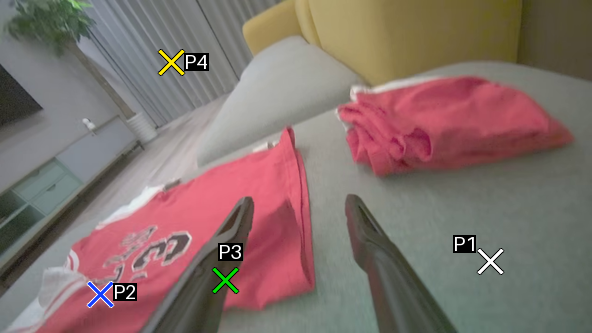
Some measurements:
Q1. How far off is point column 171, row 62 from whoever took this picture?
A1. 3.404 meters

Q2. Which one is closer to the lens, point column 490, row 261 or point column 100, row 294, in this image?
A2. point column 490, row 261

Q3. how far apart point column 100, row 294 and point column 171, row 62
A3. 4.103 meters

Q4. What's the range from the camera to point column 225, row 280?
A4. 0.075 meters

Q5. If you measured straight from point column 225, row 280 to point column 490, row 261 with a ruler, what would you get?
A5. 0.162 meters

